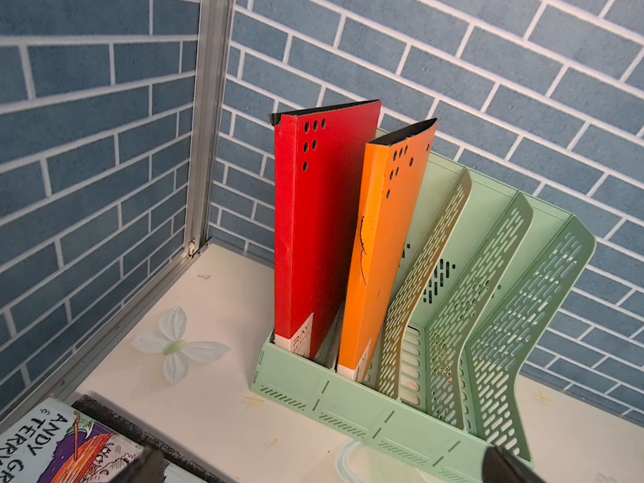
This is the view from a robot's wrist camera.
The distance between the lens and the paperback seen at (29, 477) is 10.4 in.
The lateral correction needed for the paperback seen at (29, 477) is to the left.
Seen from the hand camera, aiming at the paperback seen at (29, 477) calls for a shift down.
